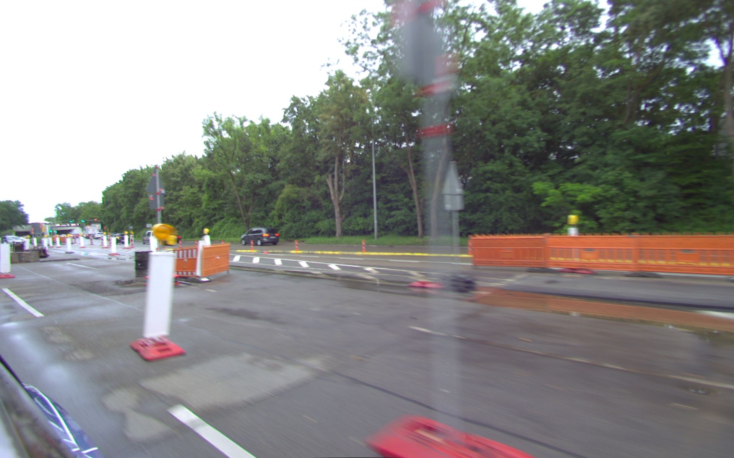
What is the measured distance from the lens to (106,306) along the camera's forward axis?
27.2 ft

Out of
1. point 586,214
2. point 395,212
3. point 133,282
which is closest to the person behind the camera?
point 133,282

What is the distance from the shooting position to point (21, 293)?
10.6 metres

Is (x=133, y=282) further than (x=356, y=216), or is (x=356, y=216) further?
(x=356, y=216)

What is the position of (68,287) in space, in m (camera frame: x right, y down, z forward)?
(-8.80, 1.76, 11.44)

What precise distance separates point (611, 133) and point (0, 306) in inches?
1226

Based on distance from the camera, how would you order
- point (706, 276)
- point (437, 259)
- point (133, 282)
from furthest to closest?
point (437, 259), point (133, 282), point (706, 276)

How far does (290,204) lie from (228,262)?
27816 mm

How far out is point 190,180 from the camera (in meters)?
63.4

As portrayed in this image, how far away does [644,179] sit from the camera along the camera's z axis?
22.2m

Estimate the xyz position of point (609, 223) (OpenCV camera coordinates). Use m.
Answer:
(13.69, -0.20, 21.00)

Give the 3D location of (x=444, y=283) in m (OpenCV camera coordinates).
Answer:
(2.21, 1.44, 10.11)

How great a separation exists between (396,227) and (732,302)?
26.7m

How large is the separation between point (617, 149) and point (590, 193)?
9.75 ft

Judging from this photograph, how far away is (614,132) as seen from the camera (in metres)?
22.0

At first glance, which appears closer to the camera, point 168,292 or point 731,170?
point 168,292

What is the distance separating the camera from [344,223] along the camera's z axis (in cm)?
3517

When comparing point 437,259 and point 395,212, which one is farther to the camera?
point 395,212

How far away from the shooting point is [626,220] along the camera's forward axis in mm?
20137

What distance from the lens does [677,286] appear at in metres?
8.26

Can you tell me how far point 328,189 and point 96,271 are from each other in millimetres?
22948

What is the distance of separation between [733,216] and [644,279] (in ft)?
48.1

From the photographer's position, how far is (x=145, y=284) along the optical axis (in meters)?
12.9
